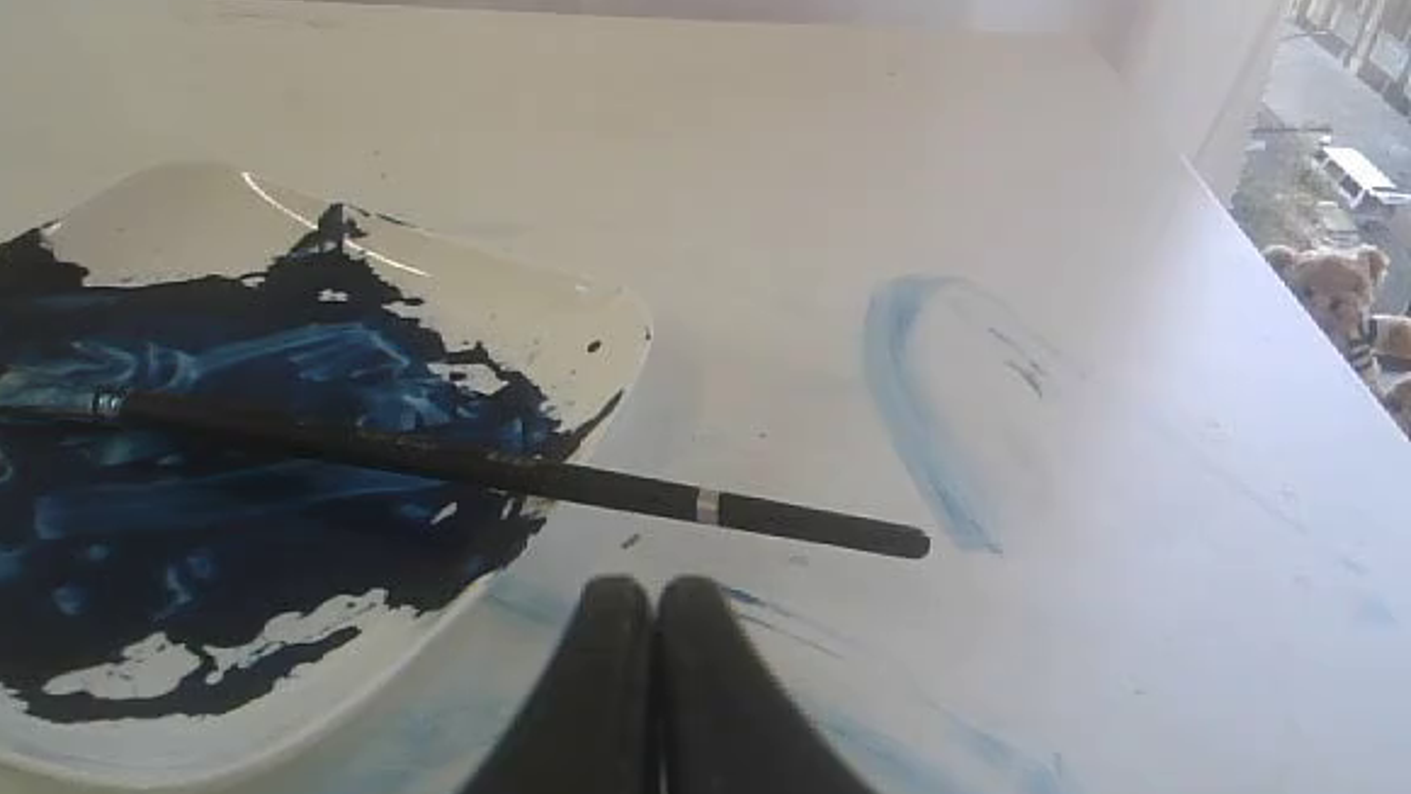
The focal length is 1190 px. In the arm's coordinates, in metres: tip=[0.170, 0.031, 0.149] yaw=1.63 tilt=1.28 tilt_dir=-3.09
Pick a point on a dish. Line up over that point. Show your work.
Dish: at (151, 756)
Spot straight below the gripper: below the image
Gap right in the image ~ -0.101 m
Gap up in the image ~ 0.087 m
Image right, in the arm's axes = (cos(yaw), sin(yaw)) = (cos(1.63), sin(1.63)) = (-0.059, 0.998)
Image up, in the arm's axes = (-sin(yaw), cos(yaw)) = (-0.998, -0.059)
Move = gap right * image right + gap up * image up = -0.101 * (-0.059, 0.998) + 0.087 * (-0.998, -0.059) = (-0.081, -0.106) m
Goal = tip + move = (0.170, 0.031) + (-0.081, -0.106) = (0.089, -0.075) m
Length of the move = sqrt((-0.081)**2 + (-0.106)**2) = 0.133 m
Already lined up (within 0.02 m)? 0.133 >= 0.02, so no
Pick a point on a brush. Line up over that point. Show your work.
Brush: at (516, 469)
Spot straight below the gripper: below the image
Gap right in the image ~ -0.026 m
Gap up in the image ~ 0.180 m
Image right, in the arm's axes = (cos(yaw), sin(yaw)) = (cos(1.63), sin(1.63)) = (-0.059, 0.998)
Image up, in the arm's axes = (-sin(yaw), cos(yaw)) = (-0.998, -0.059)
Move = gap right * image right + gap up * image up = -0.026 * (-0.059, 0.998) + 0.180 * (-0.998, -0.059) = (-0.178, -0.037) m
Goal = tip + move = (0.170, 0.031) + (-0.178, -0.037) = (-0.008, -0.006) m
Length of the move = sqrt((-0.178)**2 + (-0.037)**2) = 0.182 m
Already lined up (within 0.02 m)? 0.182 >= 0.02, so no
